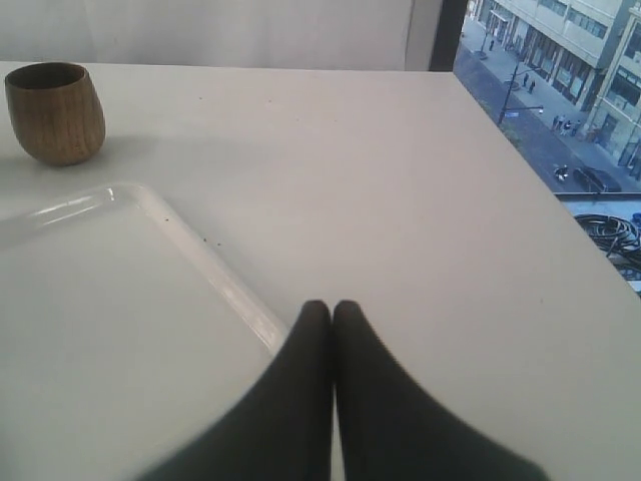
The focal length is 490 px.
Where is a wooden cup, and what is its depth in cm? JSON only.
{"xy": [52, 97], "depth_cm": 41.3}
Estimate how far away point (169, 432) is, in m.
0.253
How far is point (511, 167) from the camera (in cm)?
49.8
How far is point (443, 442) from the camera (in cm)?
6.2
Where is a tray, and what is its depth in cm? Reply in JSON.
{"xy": [134, 338], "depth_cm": 29.9}
